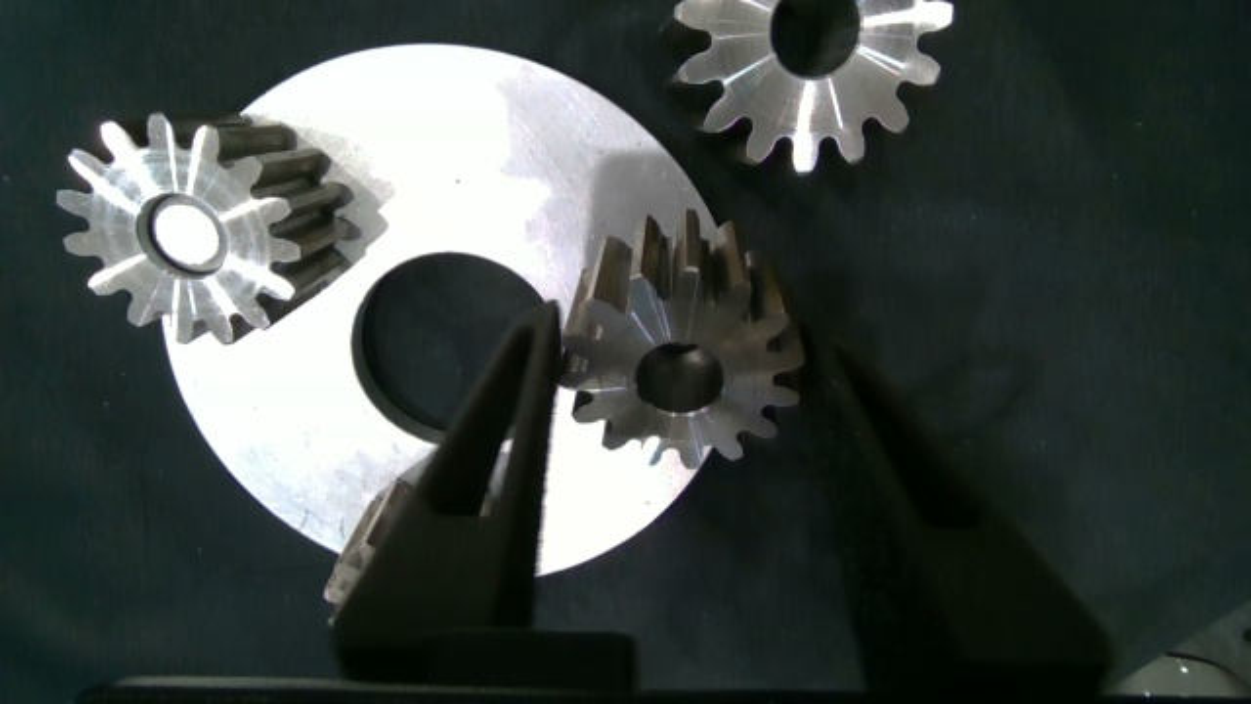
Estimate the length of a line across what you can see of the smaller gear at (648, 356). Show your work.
Real size ≈ 3.9 cm
Edge pixels: (571, 389), (780, 302)
Size in the image = √((780 − 571)² + (389 − 302)²) = 226 px
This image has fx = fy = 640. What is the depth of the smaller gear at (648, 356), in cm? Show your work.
Depth = focal length × real size ÷ size in the image = 640 × 3.9 ÷ 226 = 11.0 cm
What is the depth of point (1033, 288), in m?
0.16
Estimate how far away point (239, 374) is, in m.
0.15
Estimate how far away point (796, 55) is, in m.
0.12
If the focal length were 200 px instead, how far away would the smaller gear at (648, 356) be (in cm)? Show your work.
Depth = focal length × real size ÷ size in the image = 200 × 3.9 ÷ 226 = 3.5 cm
